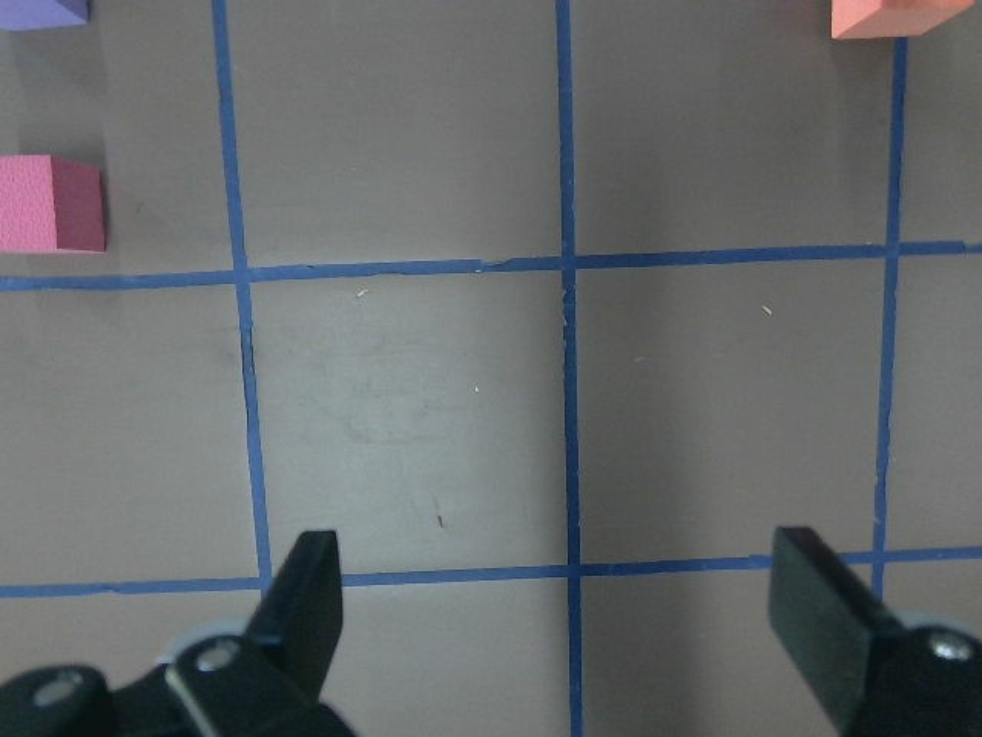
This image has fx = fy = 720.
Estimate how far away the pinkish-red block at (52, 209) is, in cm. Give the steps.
Physical size ~ 6.1 cm
Endpoints: (52, 157), (52, 252)
Apparent size = 252 - 157 = 95 px
Depth = focal length * physical size / apparent size = 720 * 6.1 / 95 = 46.2 cm
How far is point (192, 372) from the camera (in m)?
0.54
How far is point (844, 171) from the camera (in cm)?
52.3
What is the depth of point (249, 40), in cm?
50.3
